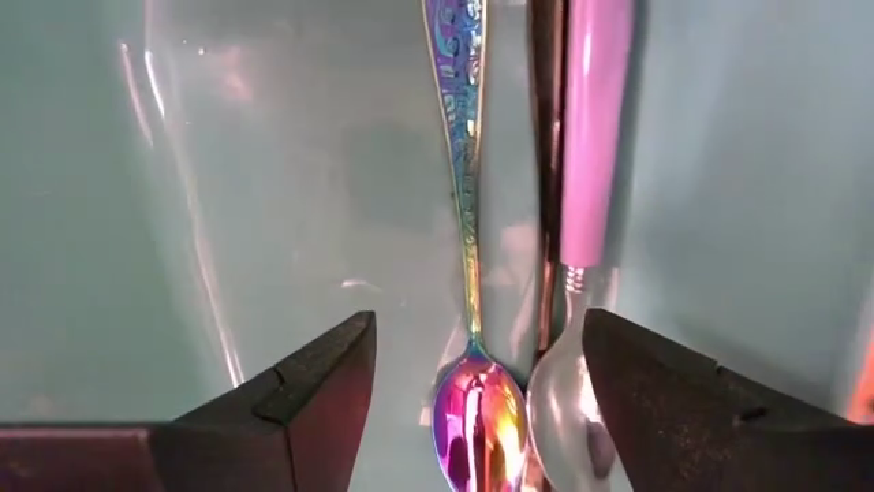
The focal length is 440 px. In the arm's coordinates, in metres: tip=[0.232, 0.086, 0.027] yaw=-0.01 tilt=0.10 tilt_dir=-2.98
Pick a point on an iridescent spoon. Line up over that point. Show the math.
Iridescent spoon: at (471, 328)
Going straight down, the gripper lands at: (483, 267)
Error right in the picture ≈ -0.004 m
Error up in the picture ≈ -0.023 m
Picture right, in the arm's axes = (cos(yaw), sin(yaw)) = (cos(-0.01), sin(-0.01)) = (1.000, -0.010)
Picture up, in the arm's axes = (-sin(yaw), cos(yaw)) = (0.010, 1.000)
Move = error right × picture right + error up × picture up = -0.004 × (1.000, -0.010) + (-0.023) × (0.010, 1.000) = (-0.004, -0.023) m
New position = tip + move = (0.232, 0.086) + (-0.004, -0.023) = (0.228, 0.063) m
Distance to move = √((-0.004)² + (-0.023)²) = 0.023 m
Lined up before the move (within 0.02 m)? 0.023 ≥ 0.02, so no
